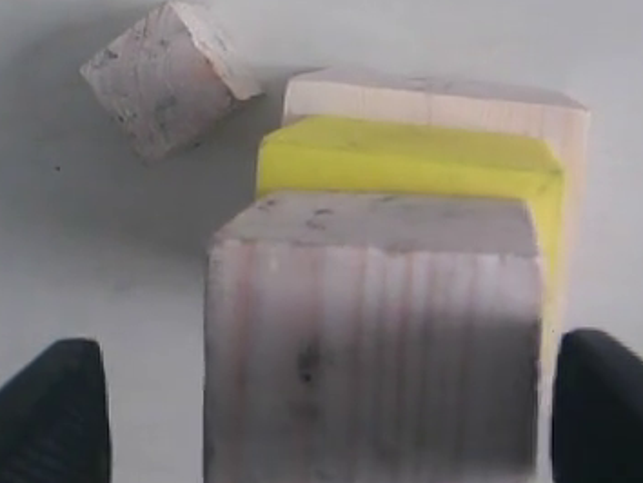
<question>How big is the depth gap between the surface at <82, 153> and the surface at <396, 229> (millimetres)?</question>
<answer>203</answer>
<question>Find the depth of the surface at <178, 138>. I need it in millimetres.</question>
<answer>289</answer>
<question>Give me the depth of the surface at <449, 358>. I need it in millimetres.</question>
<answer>122</answer>
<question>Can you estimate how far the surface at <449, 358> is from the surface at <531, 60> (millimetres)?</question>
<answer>200</answer>
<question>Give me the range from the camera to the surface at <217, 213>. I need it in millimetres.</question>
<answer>334</answer>
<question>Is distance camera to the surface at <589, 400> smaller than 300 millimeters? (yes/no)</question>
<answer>yes</answer>
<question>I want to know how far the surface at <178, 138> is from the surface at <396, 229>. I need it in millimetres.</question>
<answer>167</answer>
